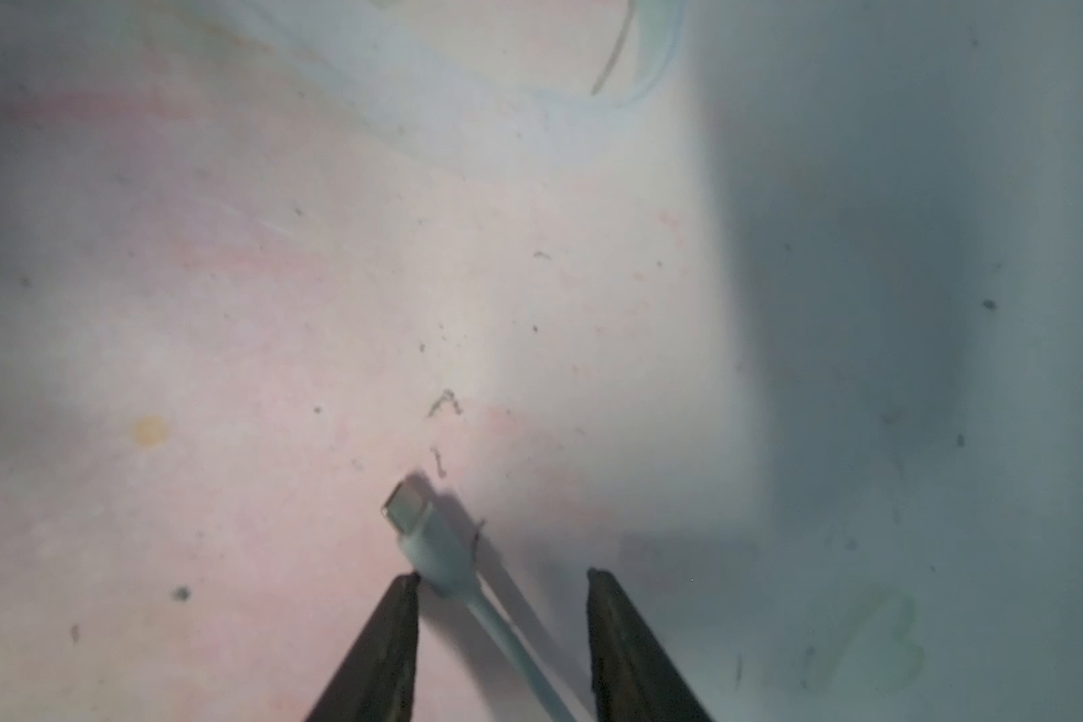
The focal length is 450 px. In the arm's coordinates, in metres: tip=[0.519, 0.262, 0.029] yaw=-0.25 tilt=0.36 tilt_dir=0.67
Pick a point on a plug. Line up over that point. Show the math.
Plug: pixel (408, 510)
Going straight down, the gripper lands at: (485, 566)
Error right in the image ≈ -0.017 m
Error up in the image ≈ 0.015 m
Image right, in the arm's axes = (cos(yaw), sin(yaw)) = (cos(-0.25), sin(-0.25)) = (0.969, -0.247)
Image up, in the arm's axes = (-sin(yaw), cos(yaw)) = (0.247, 0.969)
Move = error right × image right + error up × image up = -0.017 × (0.969, -0.247) + 0.015 × (0.247, 0.969) = (-0.013, 0.019) m
Target = tip + move = (0.519, 0.262) + (-0.013, 0.019) = (0.506, 0.281) m
Length of the move = √((-0.013)² + 0.019²) = 0.023 m
Lined up to begin with (within 0.02 m)? 0.023 ≥ 0.02, so no
